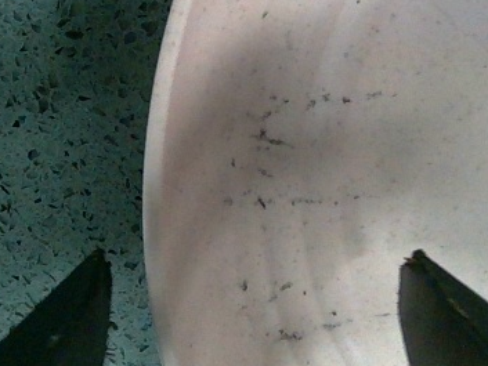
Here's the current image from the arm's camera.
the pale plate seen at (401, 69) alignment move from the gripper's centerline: 3.1 cm right, 2.9 cm up.
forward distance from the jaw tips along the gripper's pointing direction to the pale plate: 2.7 cm.
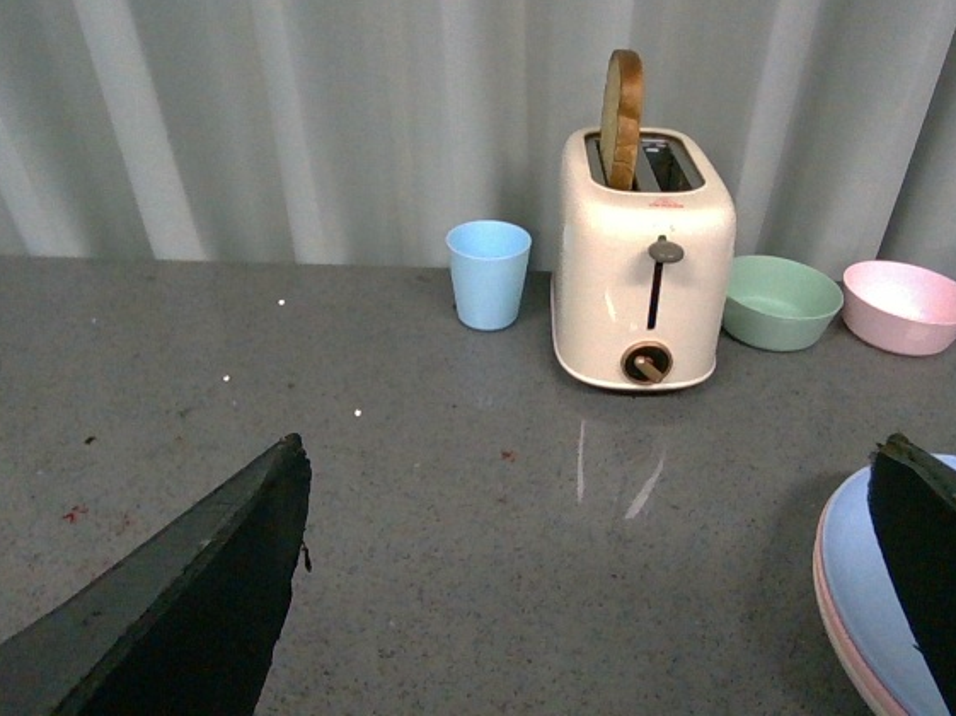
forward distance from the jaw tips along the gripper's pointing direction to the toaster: 36.2 cm.
